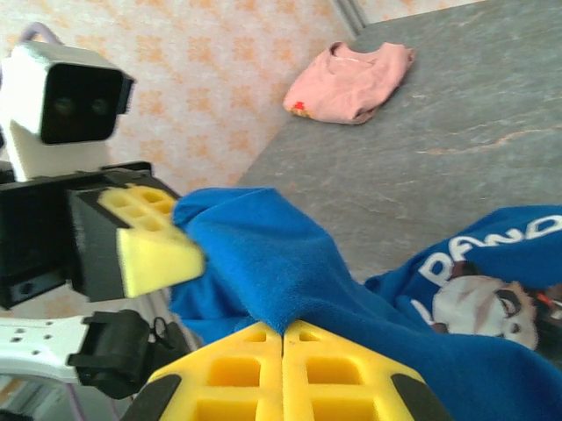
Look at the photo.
Which would the camera see as farther away: the spot at pixel x=305, y=273 or the spot at pixel x=67, y=101? The spot at pixel x=67, y=101.
I want the one farther from the camera, the spot at pixel x=440, y=408 or the spot at pixel x=227, y=324. The spot at pixel x=227, y=324.
Give me the range from the camera to the spot at pixel x=159, y=74. 64.4 cm.
Of the spot at pixel x=504, y=228 and the spot at pixel x=122, y=83, which is a longer way from the camera? The spot at pixel x=504, y=228.
How much is the distance from the spot at pixel x=440, y=408 to the spot at pixel x=504, y=228? 29.6 cm.
Not the pixel distance, the real one: how far is the spot at pixel x=122, y=83 from the spot at pixel x=67, y=101? 2.9 cm.
